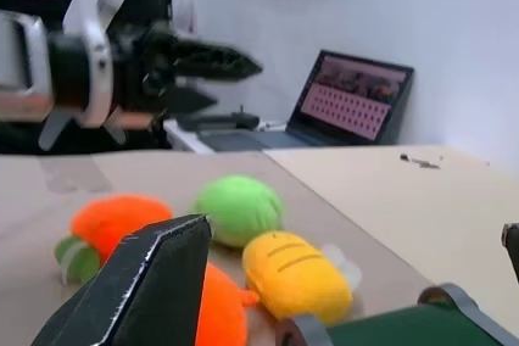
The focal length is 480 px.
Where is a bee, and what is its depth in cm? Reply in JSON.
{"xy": [294, 274], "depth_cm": 34.6}
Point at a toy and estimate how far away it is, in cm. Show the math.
Location: (109, 227)
Edge pixels: (59, 263), (148, 197)
Apparent span = √((148 - 59)² + (263 - 197)²) = 111 px
Actual span ≈ 8.1 cm
Depth = focal length × actual span / apparent span = 480 × 8.1 / 111 = 35.0 cm
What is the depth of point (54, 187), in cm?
51.8
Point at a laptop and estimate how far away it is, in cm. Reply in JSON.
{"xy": [349, 98], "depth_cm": 109.5}
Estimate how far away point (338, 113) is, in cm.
111.6
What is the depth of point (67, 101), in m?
0.31
